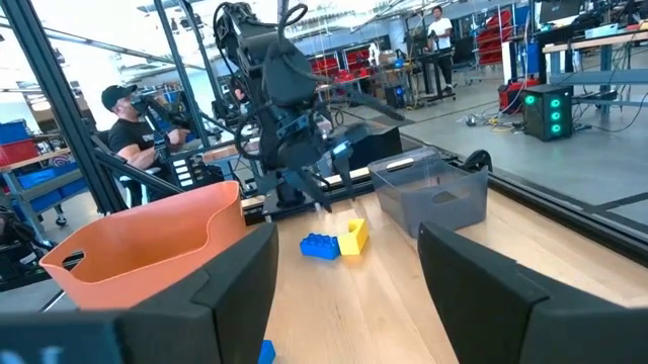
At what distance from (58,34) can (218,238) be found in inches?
191.34

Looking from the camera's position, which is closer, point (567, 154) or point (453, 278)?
point (453, 278)

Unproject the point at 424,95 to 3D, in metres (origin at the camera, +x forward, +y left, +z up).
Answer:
(5.457, -1.707, 1.406)

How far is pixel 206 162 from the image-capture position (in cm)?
191.2

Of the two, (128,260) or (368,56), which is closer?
(128,260)

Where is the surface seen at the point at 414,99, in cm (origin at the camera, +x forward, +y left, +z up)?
(540.2, -152.1, 132.4)

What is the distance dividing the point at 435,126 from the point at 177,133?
3.52 meters

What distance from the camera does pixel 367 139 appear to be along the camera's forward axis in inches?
99.38

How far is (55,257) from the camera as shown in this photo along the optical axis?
1.497 ft

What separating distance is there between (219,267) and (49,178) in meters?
4.48

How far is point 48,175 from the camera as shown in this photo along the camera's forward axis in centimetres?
348.8

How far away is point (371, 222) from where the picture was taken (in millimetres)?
573

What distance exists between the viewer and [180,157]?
1944 mm

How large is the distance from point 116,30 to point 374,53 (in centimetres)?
357.9

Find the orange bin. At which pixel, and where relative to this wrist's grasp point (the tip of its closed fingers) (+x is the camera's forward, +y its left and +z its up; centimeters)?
[152, 243], offset (48.7, 32.2, -9.8)

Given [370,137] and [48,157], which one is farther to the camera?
[48,157]

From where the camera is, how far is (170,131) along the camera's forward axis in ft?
6.62

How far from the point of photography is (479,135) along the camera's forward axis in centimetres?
368.9
